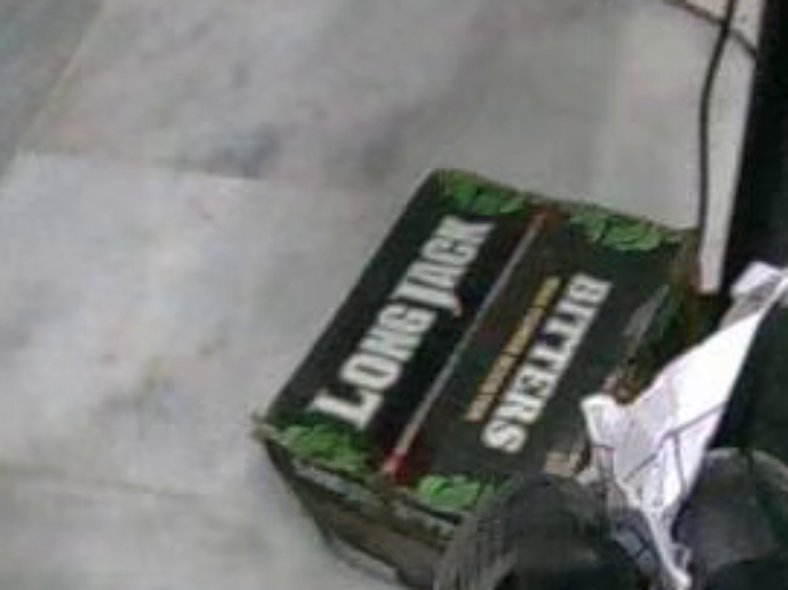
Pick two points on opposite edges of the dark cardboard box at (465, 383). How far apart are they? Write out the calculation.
Real size ≈ 24.7 cm
Edge pixels: (355, 544), (589, 204)
Size in pixels = √((589 - 355)² + (544 - 204)²) = 413 px
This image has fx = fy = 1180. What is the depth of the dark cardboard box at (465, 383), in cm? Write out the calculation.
Distance = focal length × real size / size in pixels = 1180 × 24.7 / 413 = 70.6 cm
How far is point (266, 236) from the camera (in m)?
0.904
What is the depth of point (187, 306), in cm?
87.6
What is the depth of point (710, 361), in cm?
9.5
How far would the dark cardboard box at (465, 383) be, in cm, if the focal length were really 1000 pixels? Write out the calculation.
Distance = focal length × real size / size in pixels = 1000 × 24.7 / 413 = 59.8 cm
